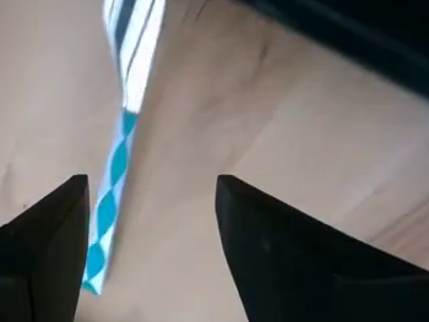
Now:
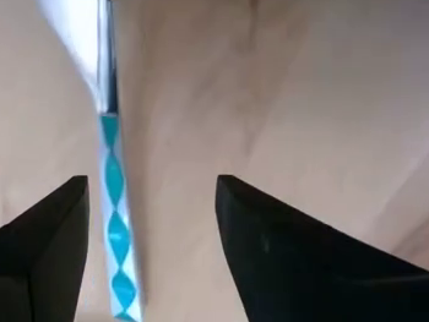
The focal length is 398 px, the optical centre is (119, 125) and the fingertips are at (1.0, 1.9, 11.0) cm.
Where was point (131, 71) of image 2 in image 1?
[155, 82]
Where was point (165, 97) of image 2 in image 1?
[175, 106]
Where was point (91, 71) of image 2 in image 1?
[122, 73]
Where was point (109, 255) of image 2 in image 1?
[93, 227]
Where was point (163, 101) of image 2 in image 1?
[173, 109]
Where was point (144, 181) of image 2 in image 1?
[138, 172]
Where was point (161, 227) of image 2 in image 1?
[142, 212]
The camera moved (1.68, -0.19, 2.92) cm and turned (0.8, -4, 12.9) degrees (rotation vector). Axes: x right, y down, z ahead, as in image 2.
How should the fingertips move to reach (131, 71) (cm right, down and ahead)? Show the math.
Match in image 1: (155, 82)
Lens distortion: small
Corrected for the turn = (155, 82) rotated by (-0.8, 4, -12.9) degrees = (173, 77)
Shift in x = 173 - 131 = 42 px
Pixels from centre = 173 - 119 = 54 px
Depth = (focal length * move right - pixels from centre * move ahead) / shift = (398 * 1.68 - 54 * 2.92) / 42 = (668.64 - 157.68) / 42 = 510.96 / 42 = 12.2 cm
Right of the camera = (x - centre x) * depth / focal length = (131 - 119) * 12.2 / 398 = 0.4 cm
Down from the camera = (y - centre y) * depth / focal length = (71 - 125) * 12.2 / 398 = -1.7 cm
Offset = (right, down, depth) - fingertips = (0.4, -1.7, 12.2) - (1.0, 1.9, 11.0) = (-0.6, -3.6, 1.2) cm
Is that point where the fingertips would close? no
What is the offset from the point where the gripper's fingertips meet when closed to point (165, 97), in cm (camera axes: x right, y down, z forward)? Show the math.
Match in image 1: (175, 106)
Lens distortion: small
Corrected for the turn = (175, 106) rotated by (-0.8, 4, -12.9) degrees = (198, 96)
Shift in x = 198 - 165 = 33 px
Pixels from centre = 198 - 119 = 79 px
Depth = (focal length * move right - pixels from centre * move ahead) / shift = (398 * 1.68 - 79 * 2.92) / 33 = (668.64 - 230.68) / 33 = 437.96 / 33 = 13.3 cm
Right of the camera = (x - centre x) * depth / focal length = (165 - 119) * 13.3 / 398 = 1.5 cm
Down from the camera = (y - centre y) * depth / focal length = (97 - 125) * 13.3 / 398 = -0.9 cm
Offset = (right, down, depth) - fingertips = (1.5, -0.9, 13.3) - (1.0, 1.9, 11.0) = (0.5, -2.8, 2.3) cm
Is that point where the fingertips would close? no
